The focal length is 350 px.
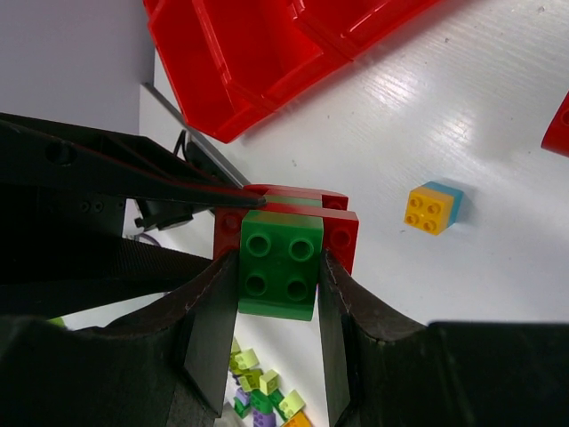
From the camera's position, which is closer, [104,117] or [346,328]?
[346,328]

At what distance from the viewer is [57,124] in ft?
0.453

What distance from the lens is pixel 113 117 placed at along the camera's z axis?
0.716 metres

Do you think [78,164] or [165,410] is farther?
[78,164]

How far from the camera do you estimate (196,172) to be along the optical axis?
0.173m

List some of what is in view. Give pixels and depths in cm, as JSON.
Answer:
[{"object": "green brick", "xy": [284, 286], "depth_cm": 14.3}]

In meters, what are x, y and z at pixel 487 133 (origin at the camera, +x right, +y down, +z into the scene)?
(0.158, -0.062, 0.278)

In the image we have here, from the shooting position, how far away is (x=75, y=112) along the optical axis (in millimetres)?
658

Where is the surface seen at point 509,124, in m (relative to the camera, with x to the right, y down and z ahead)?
(0.167, -0.066, 0.264)

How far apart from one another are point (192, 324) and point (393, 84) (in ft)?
1.012

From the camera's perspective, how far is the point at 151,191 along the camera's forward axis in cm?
13.5

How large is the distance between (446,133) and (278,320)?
0.426m

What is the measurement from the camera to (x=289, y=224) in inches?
5.49

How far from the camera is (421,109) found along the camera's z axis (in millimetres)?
311

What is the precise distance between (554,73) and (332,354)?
0.861 feet

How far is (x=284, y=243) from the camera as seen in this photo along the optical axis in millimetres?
139

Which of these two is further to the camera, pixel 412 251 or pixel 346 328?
pixel 412 251

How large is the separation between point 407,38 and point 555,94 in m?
0.124
